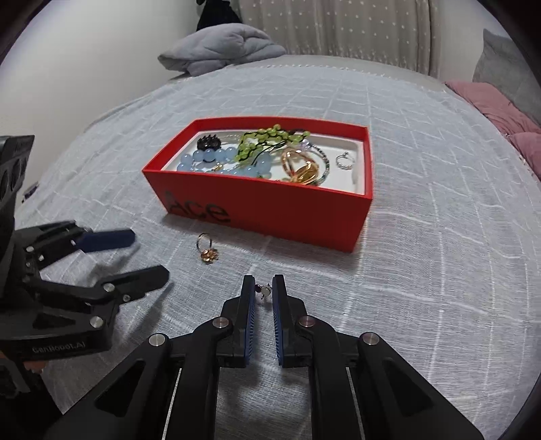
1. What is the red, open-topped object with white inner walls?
It is a box containing assorted jewellery and beaded items.
2. How far away from the viewer does the box @ (270, 206) sit?
13.3 centimetres.
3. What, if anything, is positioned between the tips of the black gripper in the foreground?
A small, shiny piece of jewellery that resembles an earring is between the gripper's tips.
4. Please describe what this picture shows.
The picture shows a black gripper with a small, shiny piece of jewellery between its tips, in front of a red box of assorted jewellery on a bed with a light grey-blue patterned cover.
